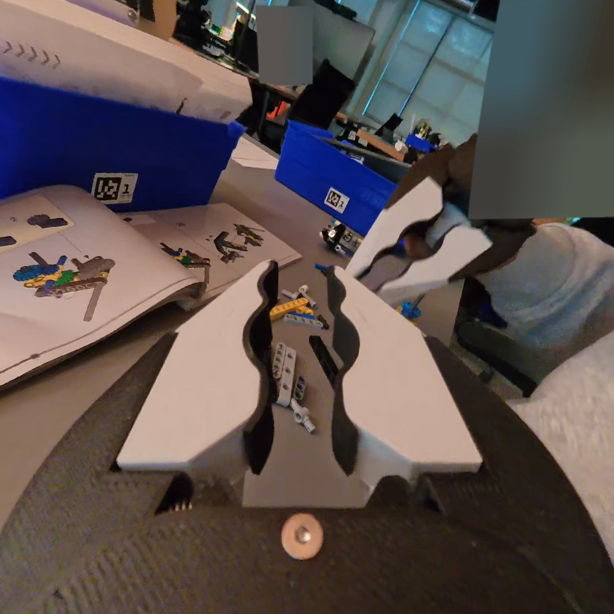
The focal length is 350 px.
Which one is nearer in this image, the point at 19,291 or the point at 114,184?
the point at 19,291

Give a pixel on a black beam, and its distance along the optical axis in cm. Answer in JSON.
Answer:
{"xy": [322, 360], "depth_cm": 28.2}

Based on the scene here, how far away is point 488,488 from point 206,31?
2.980m

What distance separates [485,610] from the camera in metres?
0.044

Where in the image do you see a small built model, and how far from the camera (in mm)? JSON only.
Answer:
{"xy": [337, 235], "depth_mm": 489}

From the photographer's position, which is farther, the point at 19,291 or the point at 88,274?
the point at 88,274

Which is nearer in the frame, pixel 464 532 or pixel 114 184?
pixel 464 532

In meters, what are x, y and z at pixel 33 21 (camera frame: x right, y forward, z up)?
(-0.145, 0.181, 0.151)

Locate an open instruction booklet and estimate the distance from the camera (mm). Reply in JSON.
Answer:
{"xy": [51, 279], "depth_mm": 207}

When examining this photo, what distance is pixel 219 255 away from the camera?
1.113 ft

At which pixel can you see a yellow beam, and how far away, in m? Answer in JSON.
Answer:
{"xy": [288, 306], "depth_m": 0.318}

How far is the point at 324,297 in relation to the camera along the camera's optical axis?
1.237ft

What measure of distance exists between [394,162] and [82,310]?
55.4cm

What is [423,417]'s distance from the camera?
7.3 cm

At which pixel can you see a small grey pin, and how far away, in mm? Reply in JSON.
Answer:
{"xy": [304, 419], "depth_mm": 225}

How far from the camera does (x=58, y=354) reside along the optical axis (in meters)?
0.180

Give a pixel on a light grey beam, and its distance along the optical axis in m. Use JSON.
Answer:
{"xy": [284, 373], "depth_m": 0.246}

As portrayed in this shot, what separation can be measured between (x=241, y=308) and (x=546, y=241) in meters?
0.296

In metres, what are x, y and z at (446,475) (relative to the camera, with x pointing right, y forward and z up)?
(0.025, 0.063, -0.030)

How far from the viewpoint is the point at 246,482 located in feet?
0.599

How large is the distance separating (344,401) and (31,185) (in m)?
0.277

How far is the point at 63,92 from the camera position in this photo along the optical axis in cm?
21.1

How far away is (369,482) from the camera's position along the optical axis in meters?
0.076
